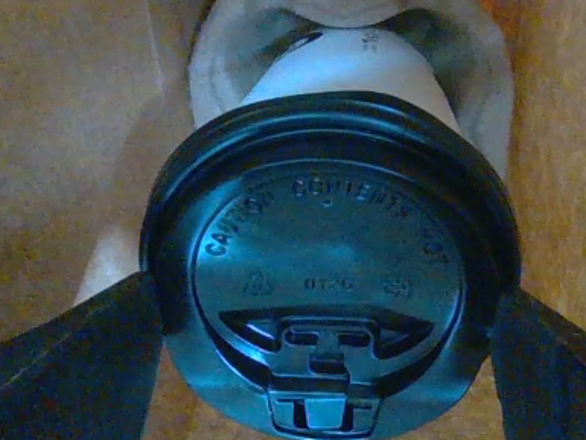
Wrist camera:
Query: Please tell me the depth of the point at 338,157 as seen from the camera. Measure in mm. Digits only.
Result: 127
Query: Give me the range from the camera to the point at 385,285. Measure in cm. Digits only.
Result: 13.9
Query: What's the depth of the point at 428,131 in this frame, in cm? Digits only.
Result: 12.9
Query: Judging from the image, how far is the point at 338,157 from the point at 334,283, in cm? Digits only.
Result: 2.9
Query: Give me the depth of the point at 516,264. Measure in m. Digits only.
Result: 0.137
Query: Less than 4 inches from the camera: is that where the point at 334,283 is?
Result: No.
